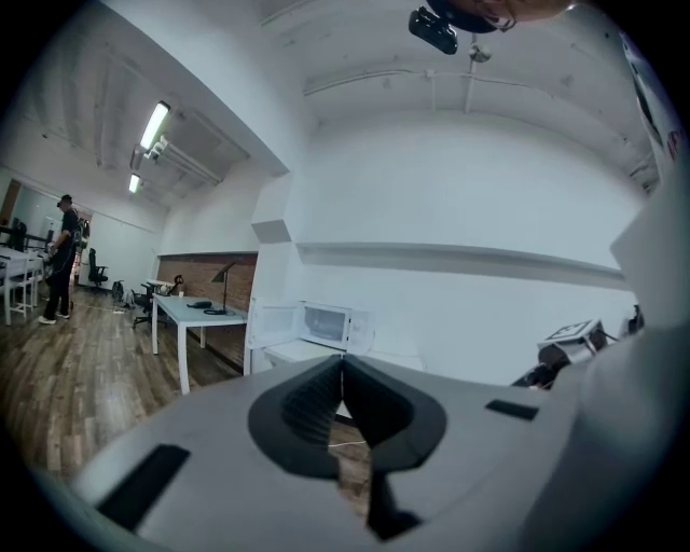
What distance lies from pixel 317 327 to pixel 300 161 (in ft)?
5.071

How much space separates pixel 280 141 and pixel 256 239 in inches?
38.72

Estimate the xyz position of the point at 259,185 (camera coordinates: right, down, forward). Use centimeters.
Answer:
(-108.9, -114.2, 176.3)

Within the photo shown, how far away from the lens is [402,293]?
113.0 cm

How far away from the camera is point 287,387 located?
6.3cm

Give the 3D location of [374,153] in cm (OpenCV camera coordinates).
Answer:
(25.8, -108.8, 123.2)

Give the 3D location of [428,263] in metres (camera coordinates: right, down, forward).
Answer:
(0.605, -0.091, 1.108)

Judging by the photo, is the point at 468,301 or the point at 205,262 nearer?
the point at 468,301

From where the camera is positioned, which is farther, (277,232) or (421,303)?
(277,232)

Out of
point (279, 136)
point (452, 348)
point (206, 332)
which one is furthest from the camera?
point (206, 332)

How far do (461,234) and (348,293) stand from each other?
912 millimetres

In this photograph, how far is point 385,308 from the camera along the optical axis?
115.0 centimetres

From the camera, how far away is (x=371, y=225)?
1.134 m

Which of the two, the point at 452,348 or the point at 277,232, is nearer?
the point at 452,348

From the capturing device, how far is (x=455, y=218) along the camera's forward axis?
94.4 cm

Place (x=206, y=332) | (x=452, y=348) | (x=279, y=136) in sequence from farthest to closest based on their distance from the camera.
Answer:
(x=206, y=332) → (x=279, y=136) → (x=452, y=348)

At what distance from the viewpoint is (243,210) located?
175.9 centimetres

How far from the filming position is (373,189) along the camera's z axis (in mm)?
1174

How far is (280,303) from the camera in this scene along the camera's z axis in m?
0.832

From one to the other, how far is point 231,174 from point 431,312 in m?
3.391

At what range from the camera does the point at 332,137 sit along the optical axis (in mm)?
1446

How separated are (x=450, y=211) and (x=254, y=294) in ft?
5.566

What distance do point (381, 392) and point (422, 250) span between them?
1.223 metres
